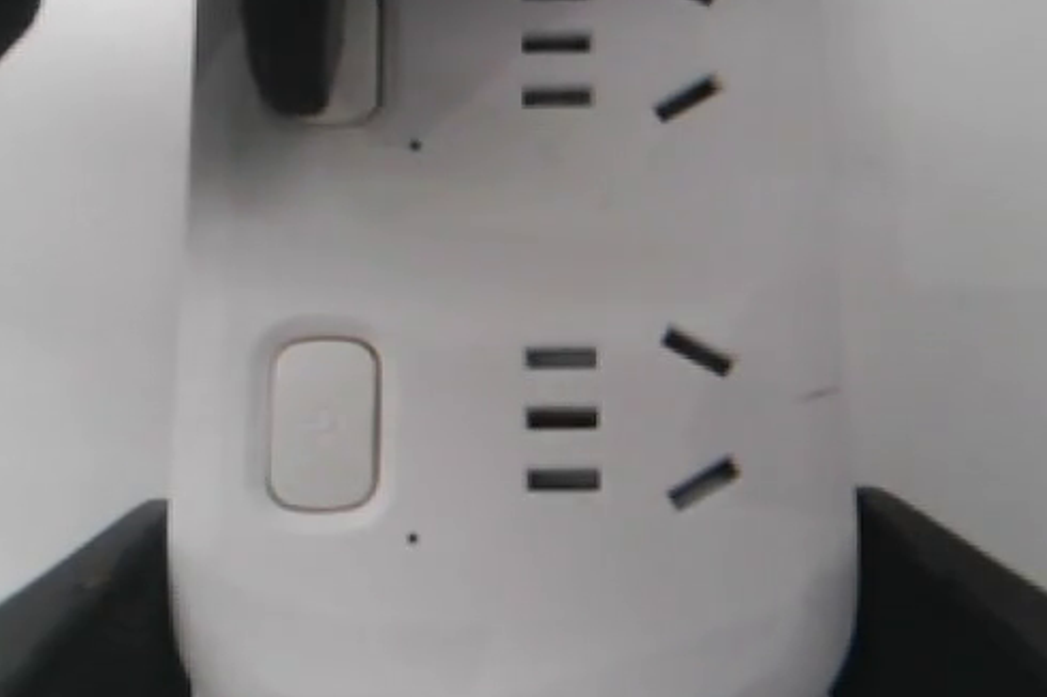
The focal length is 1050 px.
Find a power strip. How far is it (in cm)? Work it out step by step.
Location: (507, 272)
Opposite edges: (182, 310), (838, 310)
Size in the image = 838 − 182 = 656 px
Physical size ≈ 7.0 cm
Distance = focal length × physical size ÷ size in the image = 1050 × 7.0 ÷ 656 = 11.2 cm
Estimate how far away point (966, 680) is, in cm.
9.1
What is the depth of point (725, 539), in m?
0.10
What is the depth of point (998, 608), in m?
0.09
